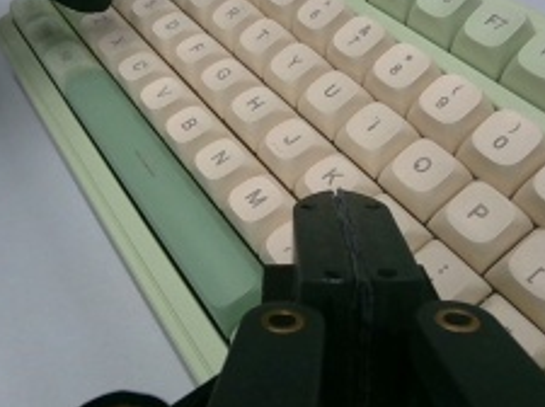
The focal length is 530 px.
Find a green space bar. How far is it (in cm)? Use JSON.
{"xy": [214, 258], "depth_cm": 13.7}
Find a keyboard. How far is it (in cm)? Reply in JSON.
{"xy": [299, 64], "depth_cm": 16.5}
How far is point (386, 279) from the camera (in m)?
0.068
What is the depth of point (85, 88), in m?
0.185
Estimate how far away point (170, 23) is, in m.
0.194
